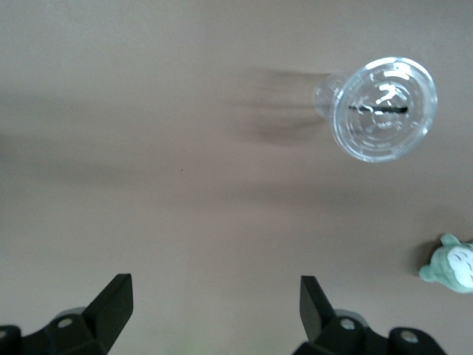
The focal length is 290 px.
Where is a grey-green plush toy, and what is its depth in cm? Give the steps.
Location: (451, 265)
Endpoints: (444, 285), (459, 240)
Span in the image = √((459 - 444)² + (285 - 240)²) = 47 px
Physical span ≈ 7.9 cm
Depth = focal length · physical span / span in the image = 290 · 7.9 / 47 = 48.7 cm
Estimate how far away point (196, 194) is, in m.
0.448
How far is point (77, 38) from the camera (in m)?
0.363
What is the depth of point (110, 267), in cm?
49.4
